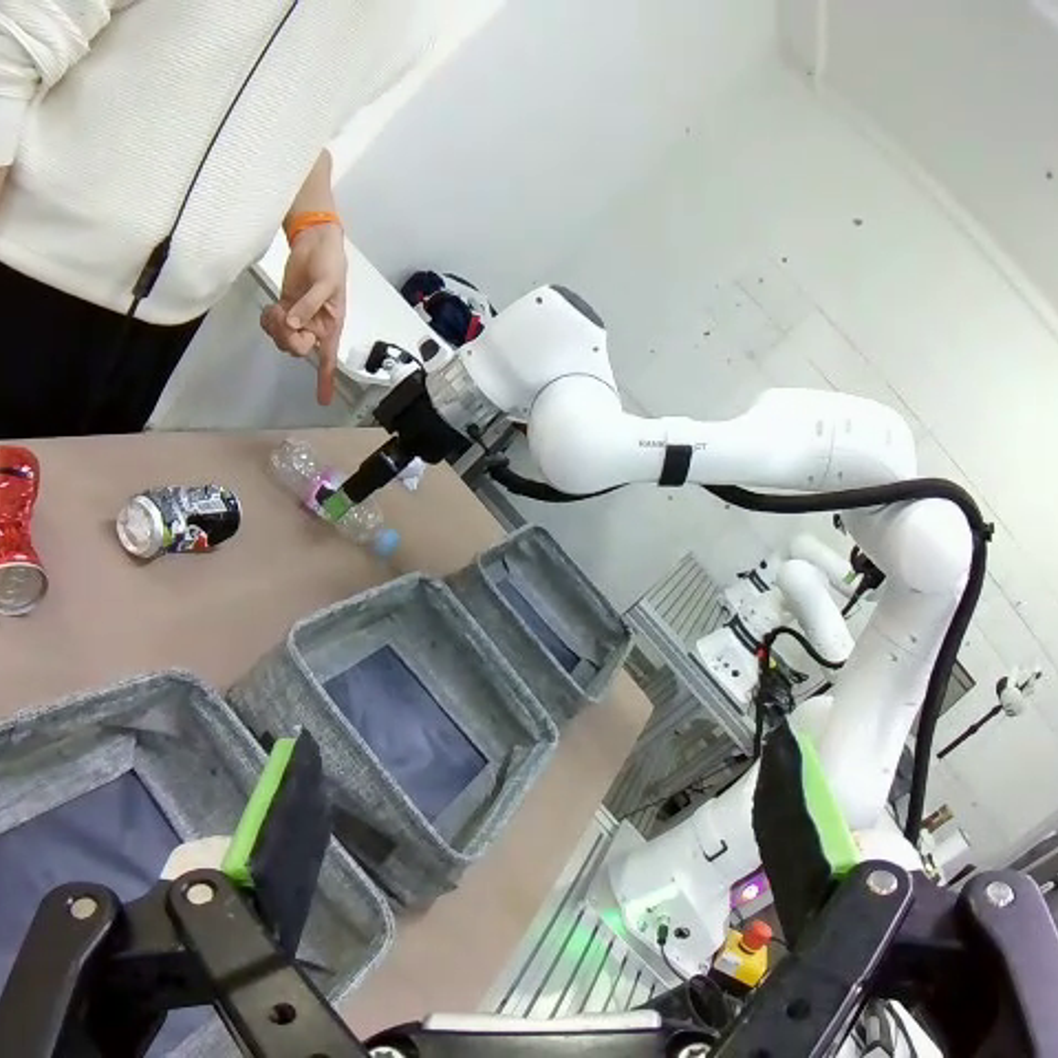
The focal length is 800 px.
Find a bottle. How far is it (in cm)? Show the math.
Position in the image: (296, 463)
Edge pixels: (277, 447), (390, 552)
Size in the image = sqrt((390 - 277)^2 + (552 - 447)^2) = 154 px
Real size: about 18.0 cm
Depth = focal length * real size / size in the image = 800 * 18.0 / 154 = 93.5 cm
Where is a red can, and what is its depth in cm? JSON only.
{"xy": [7, 479], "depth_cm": 50.7}
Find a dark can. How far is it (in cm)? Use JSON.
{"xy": [177, 519], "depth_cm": 64.0}
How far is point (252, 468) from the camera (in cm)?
85.4
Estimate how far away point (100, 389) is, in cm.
77.1
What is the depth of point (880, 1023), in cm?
97.9
